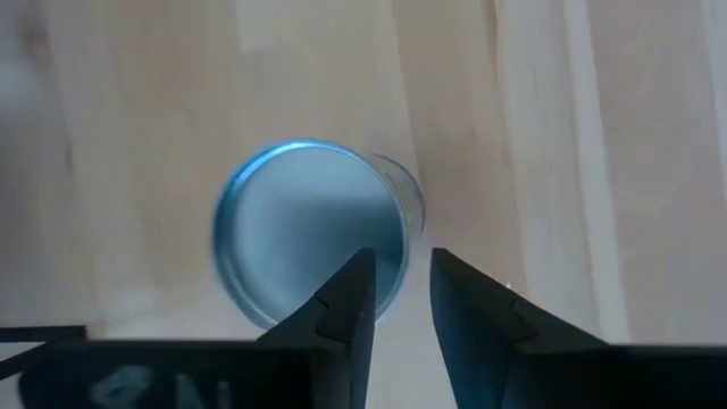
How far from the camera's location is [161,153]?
0.772 ft

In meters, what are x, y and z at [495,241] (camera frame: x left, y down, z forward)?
(-0.071, 0.021, 0.194)

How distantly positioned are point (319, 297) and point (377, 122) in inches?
5.83

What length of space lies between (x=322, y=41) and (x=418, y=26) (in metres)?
0.054

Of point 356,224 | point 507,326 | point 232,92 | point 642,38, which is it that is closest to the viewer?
point 507,326

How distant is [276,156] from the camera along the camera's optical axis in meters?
0.119

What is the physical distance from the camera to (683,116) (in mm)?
171

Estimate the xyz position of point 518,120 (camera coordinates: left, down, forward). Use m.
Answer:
(-0.081, -0.042, 0.188)

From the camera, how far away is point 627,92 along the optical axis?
176 mm

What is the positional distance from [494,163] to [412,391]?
137 mm

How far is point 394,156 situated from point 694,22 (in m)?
0.152

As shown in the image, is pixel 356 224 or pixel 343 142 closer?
pixel 356 224

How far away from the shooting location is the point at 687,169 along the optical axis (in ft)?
0.566

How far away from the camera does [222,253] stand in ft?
0.408

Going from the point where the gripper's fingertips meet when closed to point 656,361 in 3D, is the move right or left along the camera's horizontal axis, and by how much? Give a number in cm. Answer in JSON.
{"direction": "right", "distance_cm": 1.6}

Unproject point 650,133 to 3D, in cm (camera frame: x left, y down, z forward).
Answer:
(-13.9, -3.3, 17.5)

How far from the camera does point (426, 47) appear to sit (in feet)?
0.639

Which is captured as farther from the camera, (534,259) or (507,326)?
(534,259)

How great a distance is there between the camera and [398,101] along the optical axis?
0.200m

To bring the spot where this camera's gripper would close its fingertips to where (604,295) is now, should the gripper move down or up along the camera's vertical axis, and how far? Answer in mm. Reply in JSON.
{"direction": "down", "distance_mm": 29}

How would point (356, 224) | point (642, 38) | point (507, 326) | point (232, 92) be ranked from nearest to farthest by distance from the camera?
point (507, 326), point (356, 224), point (642, 38), point (232, 92)

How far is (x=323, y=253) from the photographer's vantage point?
12.3 cm

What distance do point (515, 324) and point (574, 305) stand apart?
0.511 feet

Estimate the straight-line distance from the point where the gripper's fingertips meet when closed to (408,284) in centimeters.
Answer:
10.2

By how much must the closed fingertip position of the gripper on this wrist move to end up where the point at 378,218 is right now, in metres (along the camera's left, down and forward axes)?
(0.005, -0.013, 0.010)

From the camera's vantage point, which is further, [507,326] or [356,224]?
[356,224]

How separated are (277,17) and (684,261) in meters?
0.250
